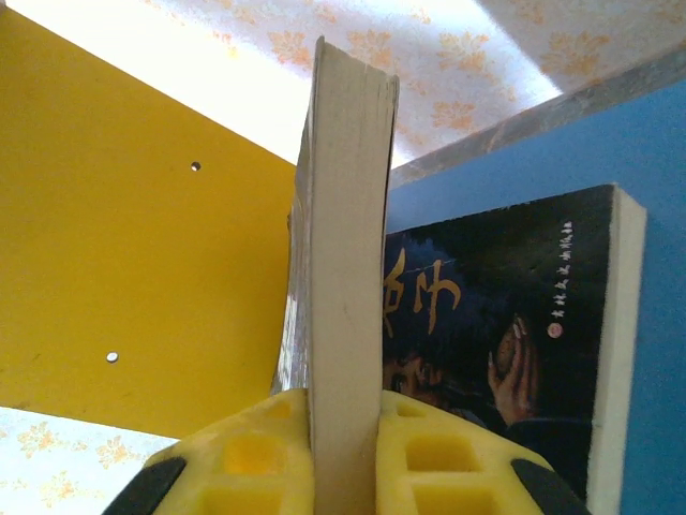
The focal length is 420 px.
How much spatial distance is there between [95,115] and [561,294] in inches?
10.50

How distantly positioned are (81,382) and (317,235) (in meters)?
0.23

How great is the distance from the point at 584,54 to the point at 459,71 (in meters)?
0.11

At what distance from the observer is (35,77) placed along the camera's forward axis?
0.23m

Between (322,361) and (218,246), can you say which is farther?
(218,246)

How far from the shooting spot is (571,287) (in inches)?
5.69

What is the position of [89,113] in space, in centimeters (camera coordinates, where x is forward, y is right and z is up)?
(24.7, -15.4, 8.4)

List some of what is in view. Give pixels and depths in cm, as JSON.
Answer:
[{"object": "flat book", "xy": [493, 343], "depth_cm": 16.3}]

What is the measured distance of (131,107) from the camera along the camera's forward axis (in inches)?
10.21

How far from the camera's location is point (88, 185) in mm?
243

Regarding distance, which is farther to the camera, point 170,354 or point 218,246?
point 218,246

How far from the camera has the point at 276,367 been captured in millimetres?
289

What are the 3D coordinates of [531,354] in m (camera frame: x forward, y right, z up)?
(0.148, 0.065, -0.036)

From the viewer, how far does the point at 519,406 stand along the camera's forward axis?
0.474 ft

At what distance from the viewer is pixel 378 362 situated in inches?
2.91

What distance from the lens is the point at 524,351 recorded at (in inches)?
5.92

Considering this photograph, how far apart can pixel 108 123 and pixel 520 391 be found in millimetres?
264

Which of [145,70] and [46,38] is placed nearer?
[46,38]
